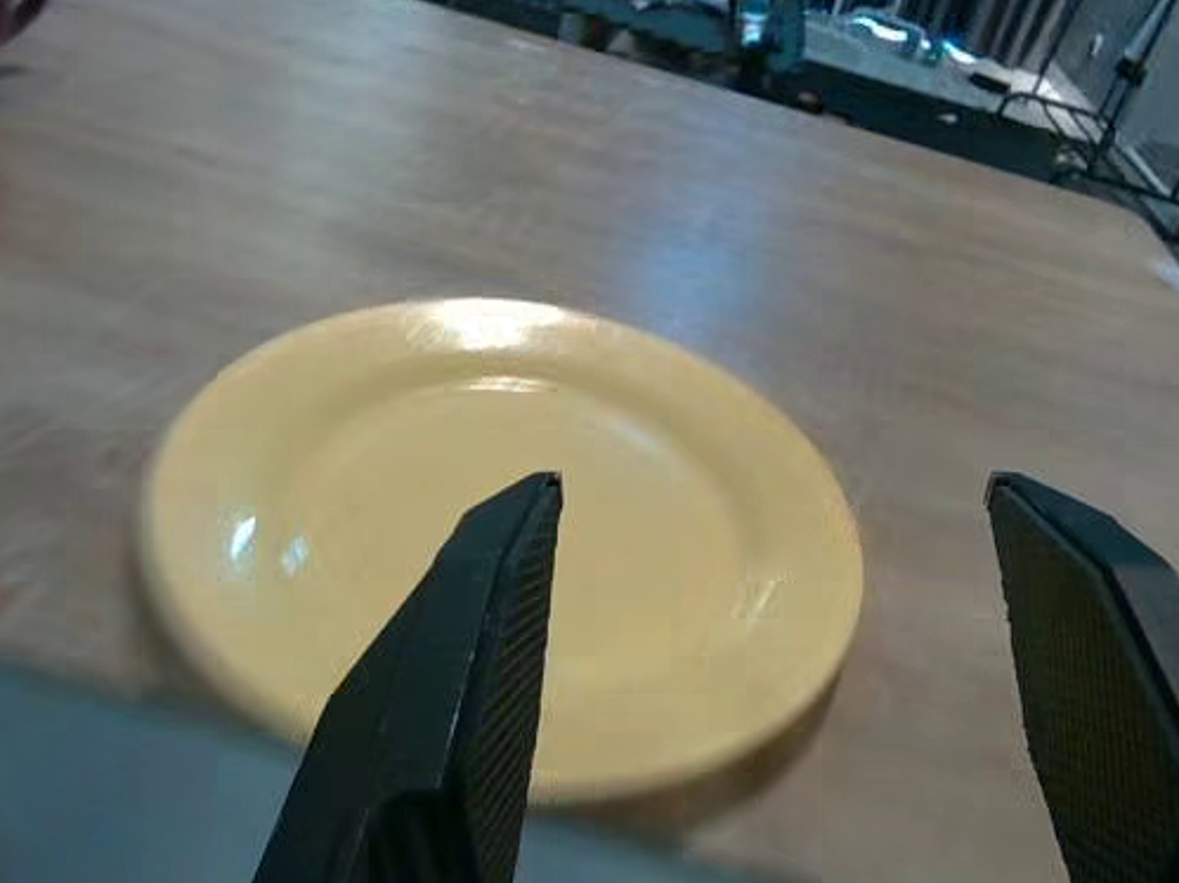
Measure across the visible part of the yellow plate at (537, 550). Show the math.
Real span ≈ 18.8 cm
Endpoints: (158, 458), (851, 627)
Apparent span = √((851 − 158)² + (627 − 458)²) = 713 px
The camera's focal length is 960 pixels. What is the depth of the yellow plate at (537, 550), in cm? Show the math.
Depth = focal length × real span / apparent span = 960 × 18.8 / 713 = 25.3 cm
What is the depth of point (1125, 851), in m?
0.074
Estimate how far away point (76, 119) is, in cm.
43.7
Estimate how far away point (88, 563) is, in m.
0.234
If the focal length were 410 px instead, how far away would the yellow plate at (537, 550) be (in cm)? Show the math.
Depth = focal length × real span / apparent span = 410 × 18.8 / 713 = 10.8 cm
